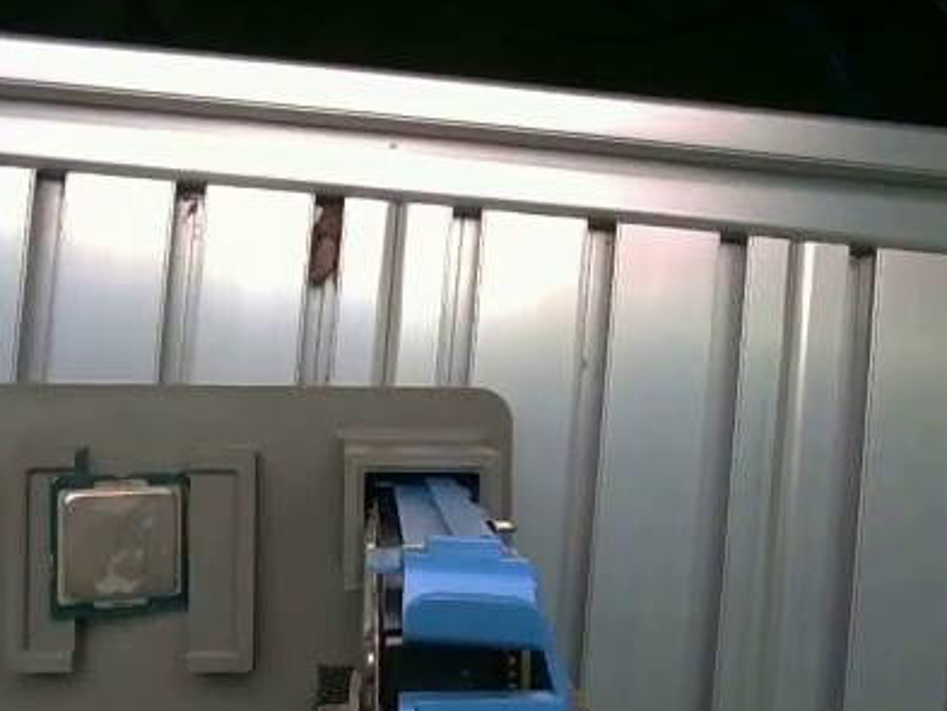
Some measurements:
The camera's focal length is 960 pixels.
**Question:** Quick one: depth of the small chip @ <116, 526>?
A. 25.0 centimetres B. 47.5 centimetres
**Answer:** A

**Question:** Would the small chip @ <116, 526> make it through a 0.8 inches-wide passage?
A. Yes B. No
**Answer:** B

